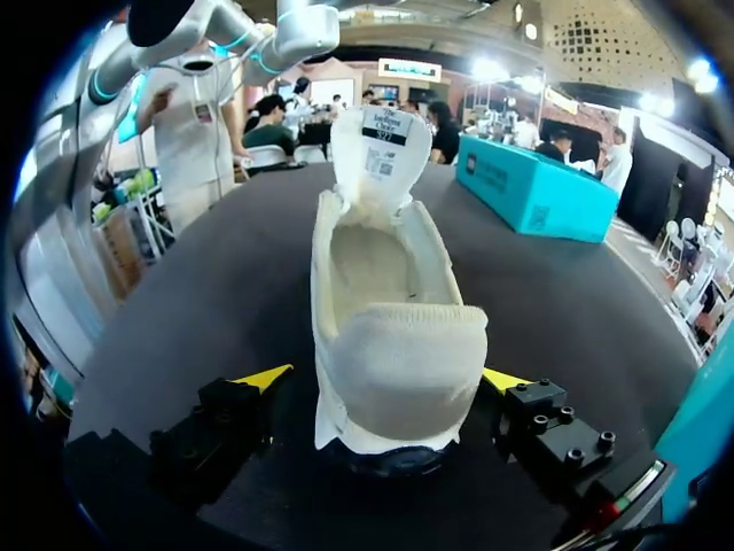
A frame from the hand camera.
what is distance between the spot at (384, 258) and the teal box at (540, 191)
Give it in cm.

33.4 centimetres

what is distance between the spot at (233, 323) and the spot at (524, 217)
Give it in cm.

45.5 centimetres

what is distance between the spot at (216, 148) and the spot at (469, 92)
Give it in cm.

562.1 centimetres

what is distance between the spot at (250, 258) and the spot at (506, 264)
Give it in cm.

34.7 centimetres

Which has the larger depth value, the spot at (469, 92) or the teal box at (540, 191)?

It's the spot at (469, 92).

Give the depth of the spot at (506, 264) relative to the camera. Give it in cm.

It's about 30.2 centimetres away.

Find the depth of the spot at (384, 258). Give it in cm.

Its depth is about 18.6 centimetres.

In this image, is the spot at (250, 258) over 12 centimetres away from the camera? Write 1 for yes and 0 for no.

1

